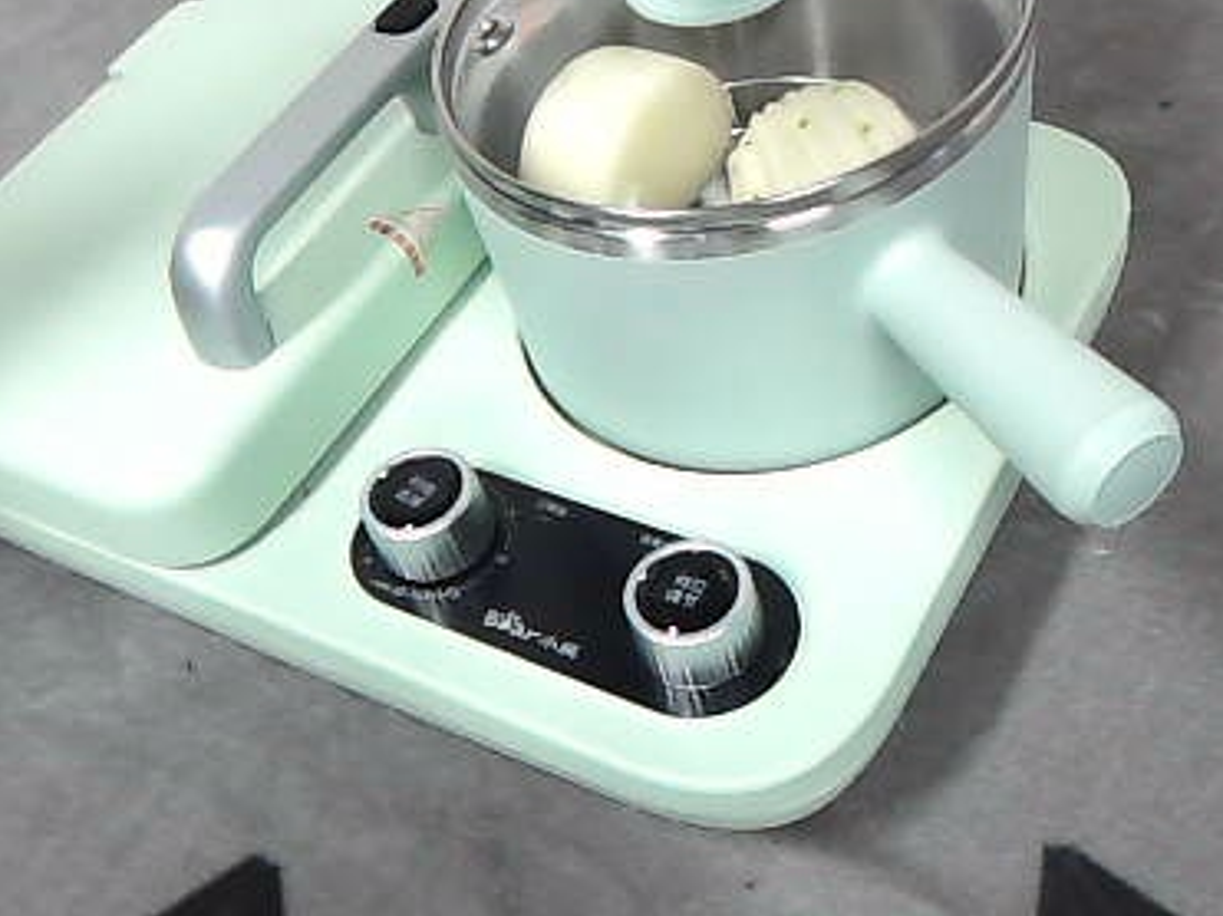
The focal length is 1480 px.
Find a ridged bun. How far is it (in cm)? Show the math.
Location: (825, 136)
Edge pixels: (727, 179), (889, 98)
Apparent span = √((889 − 727)² + (179 − 98)²) = 181 px
Physical span ≈ 4.9 cm
Depth = focal length × physical span ÷ apparent span = 1480 × 4.9 ÷ 181 = 40.1 cm
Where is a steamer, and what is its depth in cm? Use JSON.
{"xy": [726, 337], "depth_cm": 36.9}
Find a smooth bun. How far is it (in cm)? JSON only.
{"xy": [621, 126], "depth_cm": 40.5}
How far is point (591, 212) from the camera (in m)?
0.354
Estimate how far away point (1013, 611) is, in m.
0.432
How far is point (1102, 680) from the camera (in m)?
0.414
